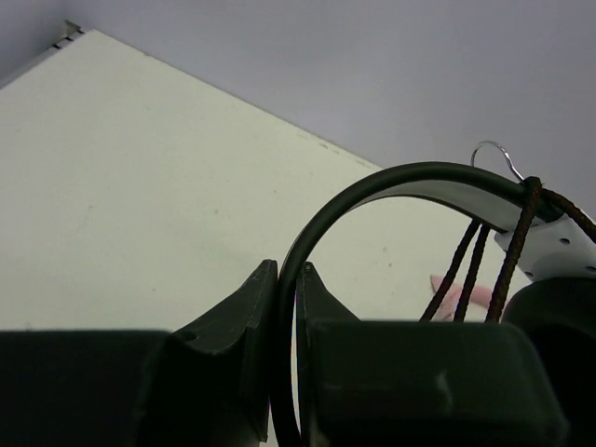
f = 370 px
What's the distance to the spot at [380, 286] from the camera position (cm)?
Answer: Approximately 50.1 cm.
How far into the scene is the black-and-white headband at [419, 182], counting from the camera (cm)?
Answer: Depth: 14.9 cm.
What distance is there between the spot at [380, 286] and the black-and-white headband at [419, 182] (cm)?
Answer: About 37.1 cm.
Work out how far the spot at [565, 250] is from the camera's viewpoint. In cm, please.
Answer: Around 15.3 cm.
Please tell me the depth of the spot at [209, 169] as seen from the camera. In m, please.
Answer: Depth: 0.501 m.
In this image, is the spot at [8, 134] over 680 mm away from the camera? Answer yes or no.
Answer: no
